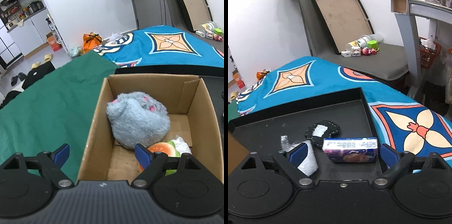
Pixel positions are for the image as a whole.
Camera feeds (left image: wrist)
Who's farther from the camera here, the green cloth seen at (44, 106) or the grey plush seen at (137, 118)?

the green cloth

Depth ordering question: pixel (99, 9) in front of pixel (155, 140) relative to the camera? Reply YES or NO.

NO

Which has the larger depth value, the cardboard box seen at (208, 110) or pixel (188, 46)?

pixel (188, 46)

Estimate depth: pixel (10, 59).

about 200.7 centimetres

Does pixel (171, 110) appear deeper in the image than pixel (57, 76)? Reply YES or NO.

NO

Find the distance between the cardboard box seen at (208, 110) and the grey plush seen at (137, 118).

about 9.6 centimetres

